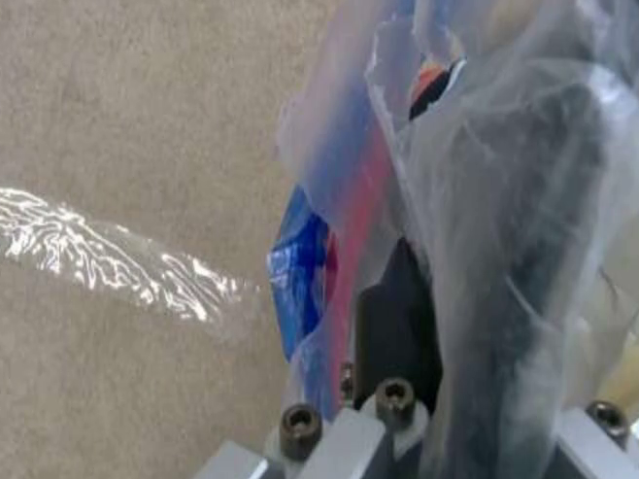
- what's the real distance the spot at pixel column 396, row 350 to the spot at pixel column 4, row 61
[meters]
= 0.424
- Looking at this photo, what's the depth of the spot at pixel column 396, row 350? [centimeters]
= 10.8
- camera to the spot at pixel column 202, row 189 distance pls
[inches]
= 17.0
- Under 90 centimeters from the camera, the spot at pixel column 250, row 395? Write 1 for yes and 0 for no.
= 1
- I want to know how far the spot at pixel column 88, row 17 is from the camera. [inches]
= 17.0
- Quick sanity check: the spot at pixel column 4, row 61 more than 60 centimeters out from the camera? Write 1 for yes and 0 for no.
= 0
